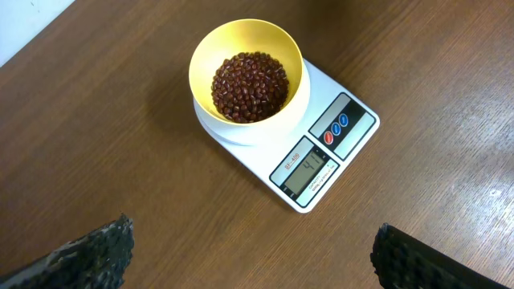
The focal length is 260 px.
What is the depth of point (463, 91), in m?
0.333
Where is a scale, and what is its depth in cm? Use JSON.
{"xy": [299, 163], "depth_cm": 30.8}
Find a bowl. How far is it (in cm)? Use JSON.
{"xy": [245, 35], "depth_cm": 29.8}
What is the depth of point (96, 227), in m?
0.330
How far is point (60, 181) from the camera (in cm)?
34.8
